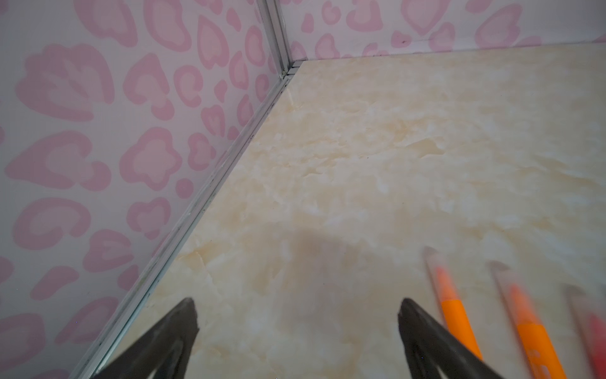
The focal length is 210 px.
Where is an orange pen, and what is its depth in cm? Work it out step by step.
Position in the image: (539, 350)
Edge pixels: (515, 326), (537, 316)
Span in pixels = sqrt((537 - 515)^2 + (326 - 316)^2) = 24 px
Real span ≈ 1.7 cm
Distance from the camera = focal length * real span / span in pixels = 210 * 1.7 / 24 = 14.9 cm
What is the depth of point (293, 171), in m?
0.31
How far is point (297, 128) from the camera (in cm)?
35.8
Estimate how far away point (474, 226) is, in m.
0.21
